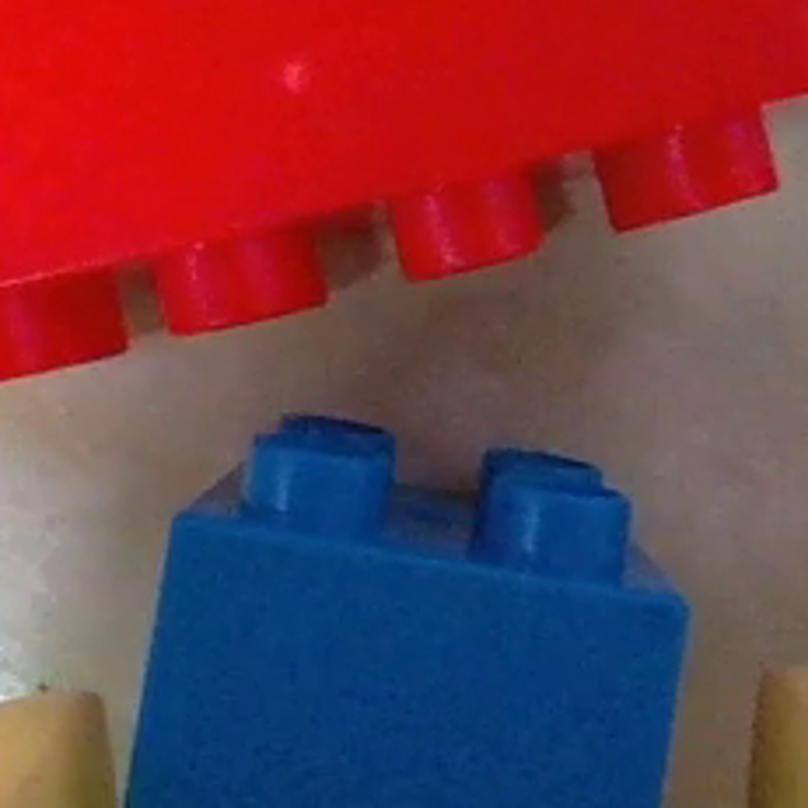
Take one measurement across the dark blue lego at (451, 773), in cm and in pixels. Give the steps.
True span ≈ 3.1 cm
Edge pixels: (141, 722), (659, 807)
Span in pixels = sqrt((659 - 141)^2 + (807 - 722)^2) = 525 px
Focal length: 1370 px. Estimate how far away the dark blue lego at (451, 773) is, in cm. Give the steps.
Depth = focal length * true span / span in pixels = 1370 * 3.1 / 525 = 8.1 cm
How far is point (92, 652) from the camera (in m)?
0.113
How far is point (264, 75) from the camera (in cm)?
8.3
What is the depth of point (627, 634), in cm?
8.0
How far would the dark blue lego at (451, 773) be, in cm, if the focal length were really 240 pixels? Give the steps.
Depth = focal length * true span / span in pixels = 240 * 3.1 / 525 = 1.4 cm
